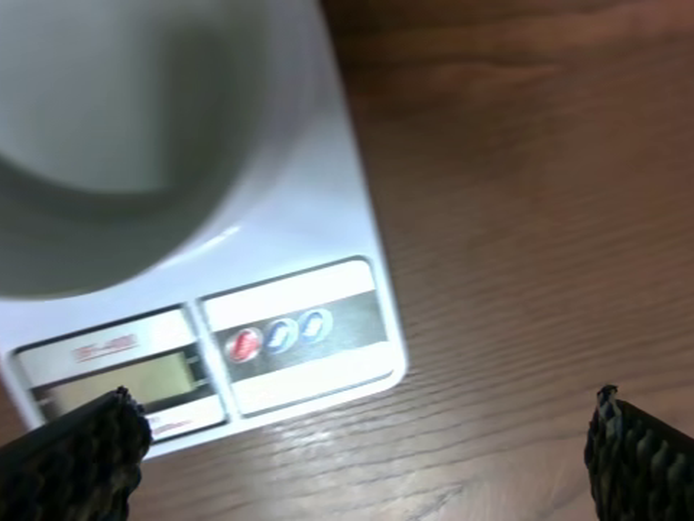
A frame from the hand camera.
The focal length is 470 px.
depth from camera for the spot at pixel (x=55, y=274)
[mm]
approx. 127 mm
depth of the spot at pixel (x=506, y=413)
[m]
approx. 0.223 m
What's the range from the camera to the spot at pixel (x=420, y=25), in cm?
approx. 19.6 cm
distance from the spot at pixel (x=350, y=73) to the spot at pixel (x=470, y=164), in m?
approx. 0.065 m
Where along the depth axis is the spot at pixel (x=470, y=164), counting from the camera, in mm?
approx. 205 mm
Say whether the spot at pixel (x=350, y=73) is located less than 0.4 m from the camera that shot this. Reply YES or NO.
YES
